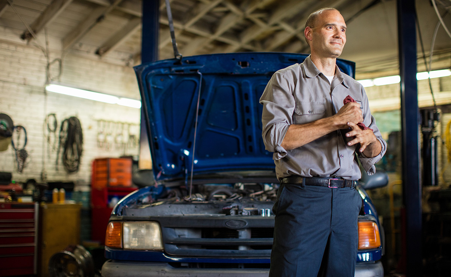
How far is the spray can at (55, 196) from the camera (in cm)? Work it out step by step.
Endpoints: (55, 188), (55, 203)
True size ≈ 24.2 cm
Size in the image = 203 - 188 = 15 px
Focal length ≈ 370 px
Distance = focal length * true size / size in the image = 370 * 24.2 / 15 = 596.9 cm
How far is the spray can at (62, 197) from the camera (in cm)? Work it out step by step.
Endpoints: (62, 188), (61, 203)
True size ≈ 24.3 cm
Size in the image = sqrt((62 - 61)^2 + (203 - 188)^2) = 15 px
Distance = focal length * true size / size in the image = 370 * 24.3 / 15 = 599.4 cm
